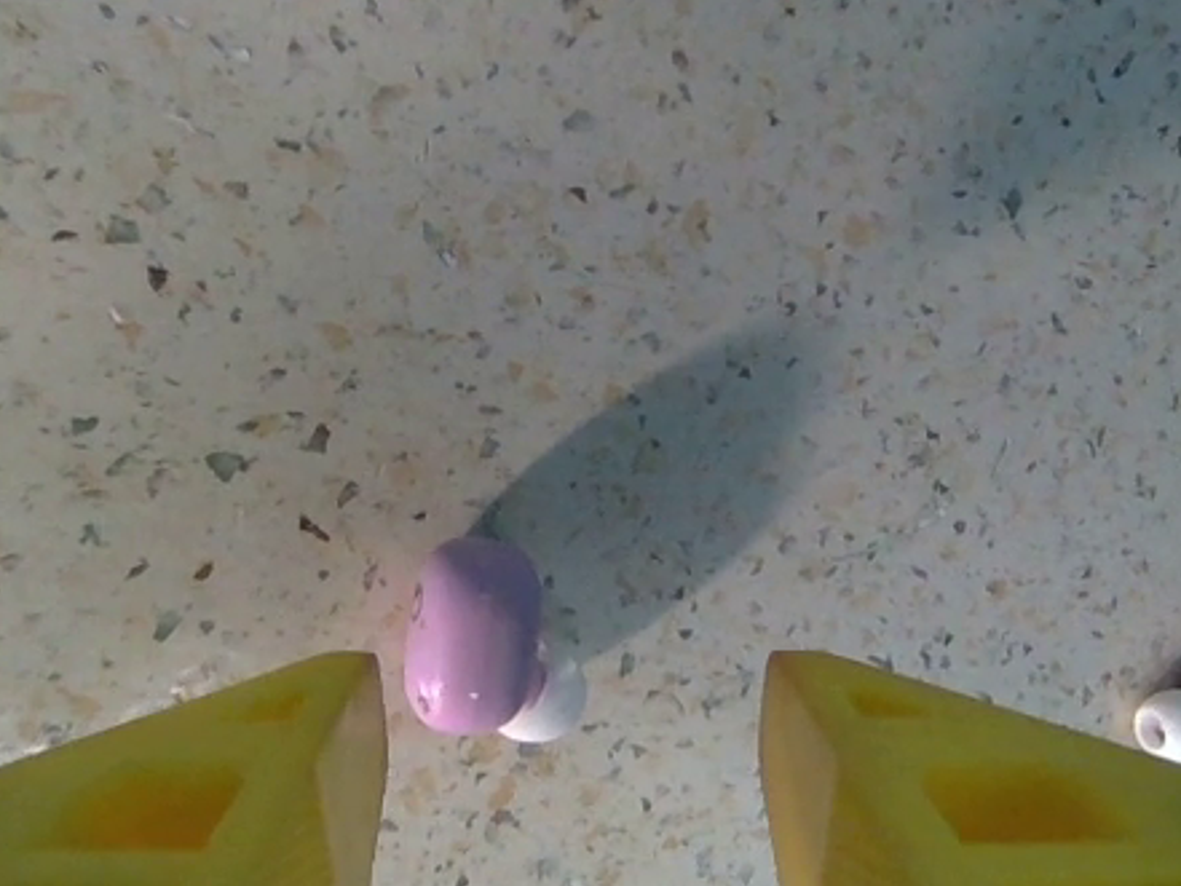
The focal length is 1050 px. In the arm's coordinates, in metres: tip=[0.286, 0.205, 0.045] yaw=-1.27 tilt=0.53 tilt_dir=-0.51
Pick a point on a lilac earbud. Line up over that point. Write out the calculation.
Lilac earbud: at (480, 670)
Where the gripper would land: (501, 628)
Gap right in the picture ≈ -0.002 m
Gap up in the picture ≈ -0.004 m
Picture right, in the arm's axes = (cos(yaw), sin(yaw)) = (cos(-1.27), sin(-1.27)) = (0.296, -0.955)
Picture up, in the arm's axes = (-sin(yaw), cos(yaw)) = (0.955, 0.296)
Move = gap right × picture right + gap up × picture up = -0.002 × (0.296, -0.955) + (-0.004) × (0.955, 0.296) = (-0.004, 0.001) m
New position = tip + move = (0.286, 0.205) + (-0.004, 0.001) = (0.282, 0.206) m
Distance to move = √((-0.004)² + 0.001²) = 0.004 m
Lined up before the move (within 0.02 m)? 0.004 < 0.02, so yes
